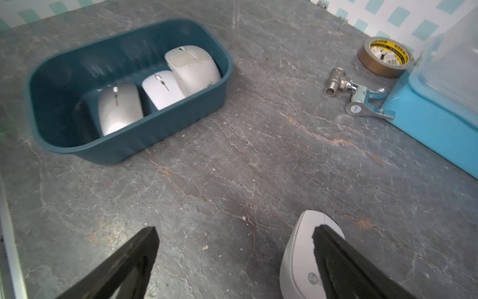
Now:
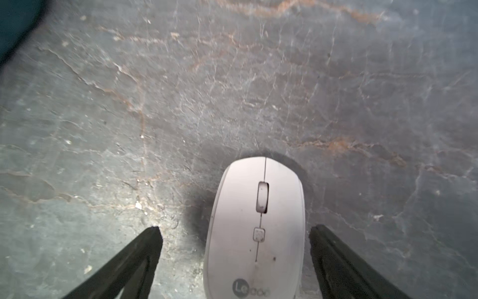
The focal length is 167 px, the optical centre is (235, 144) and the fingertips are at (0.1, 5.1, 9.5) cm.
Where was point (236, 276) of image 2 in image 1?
[310, 270]
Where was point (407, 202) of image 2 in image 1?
[407, 275]
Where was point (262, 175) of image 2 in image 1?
[323, 221]
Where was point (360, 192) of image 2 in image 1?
[377, 257]
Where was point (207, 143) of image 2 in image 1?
[288, 195]
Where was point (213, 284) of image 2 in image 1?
[295, 272]
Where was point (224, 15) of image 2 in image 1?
[305, 135]
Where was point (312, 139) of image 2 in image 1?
[348, 214]
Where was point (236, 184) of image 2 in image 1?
[309, 223]
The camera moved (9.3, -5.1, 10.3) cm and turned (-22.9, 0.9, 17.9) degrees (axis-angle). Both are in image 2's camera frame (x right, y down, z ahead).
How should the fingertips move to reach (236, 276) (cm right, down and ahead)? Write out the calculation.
Match in image 1: (310, 270)
Lens distortion: small
With the camera's turn undone = (310, 270) rotated by (22.9, -0.9, -17.9) degrees = (316, 164)
Parallax in y = 164 − 276 = -112 px
Pixels from centre = 164 − 144 = 20 px
Depth = (focal length × move down − pixels from centre × move ahead) ÷ parallax = (167 × (-5.1) − 20 × 10.3) ÷ (-112) = (-851.7 − 206) ÷ (-112) = -1057.7 ÷ (-112) = 9.4 cm
Right of the camera ≈ 0.1 cm
Down from the camera ≈ 6.9 cm
From the fingertips = (right, down, depth) − fingertips = (0.1, 6.9, 9.4) − (0.1, 5.1, 9.5) = (0.0, 1.8, -0.1) cm
If I closed now, would that point be between the fingertips? maybe
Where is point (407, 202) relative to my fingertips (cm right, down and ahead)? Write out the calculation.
Match in image 1: (407, 275)
Lens distortion: small, but non-square pixels can throw off triangulation
Depth by eye ≈ 12.4 cm
Right of the camera ≈ 12.8 cm
Down from the camera ≈ 4.0 cm
From the fingertips = (right, down, depth) − fingertips = (12.8, 4.0, 12.4) − (0.1, 5.1, 9.5) = (12.7, -1.1, 2.9) cm
If I closed now, would that point be between the fingertips? no
